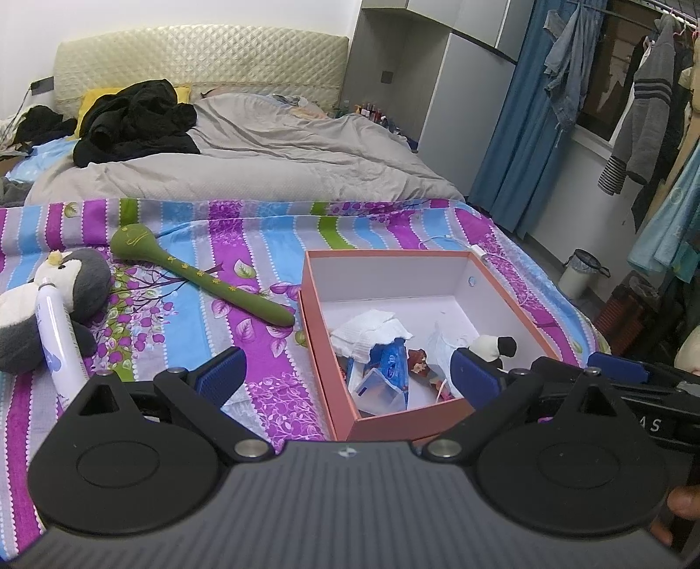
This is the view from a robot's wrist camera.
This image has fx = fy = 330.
the spot at 219,105 compared to the spot at 580,256, nearer - The spot at 219,105
camera-to-spot at 359,103 distance - 2.04 m
distance camera to the spot at 566,90 - 1.05 m
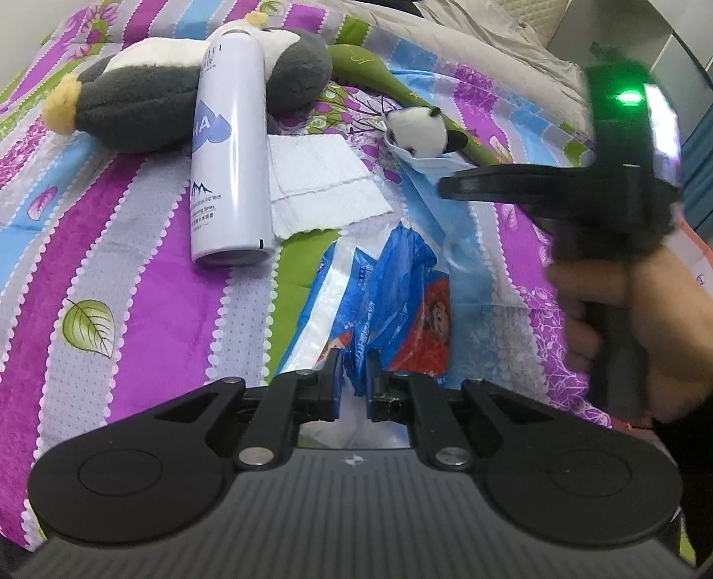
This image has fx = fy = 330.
the spot at 244,225 compared to the spot at 350,451, nearer - The spot at 350,451
camera-to-spot at 321,391 distance - 0.10 m
distance camera to the spot at 257,81 - 0.23 m
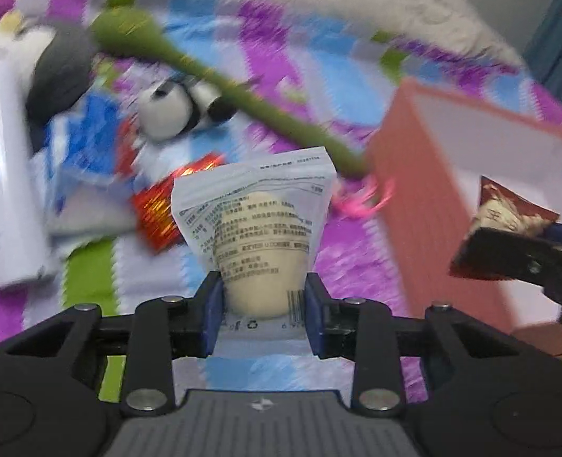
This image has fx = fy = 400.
the spot at 332,246 compared to the spot at 178,56, nearer - The spot at 332,246
camera-to-spot at 36,170 distance - 0.32 m
distance camera to the spot at 75,105 - 0.37 m
